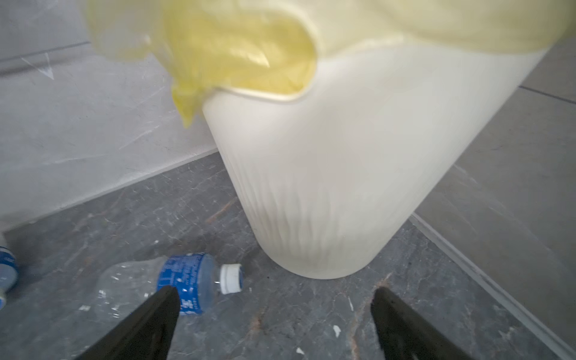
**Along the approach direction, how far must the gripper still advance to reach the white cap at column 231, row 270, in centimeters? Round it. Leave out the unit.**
11

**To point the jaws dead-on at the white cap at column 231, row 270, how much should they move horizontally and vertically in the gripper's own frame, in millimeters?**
left 50, down 110

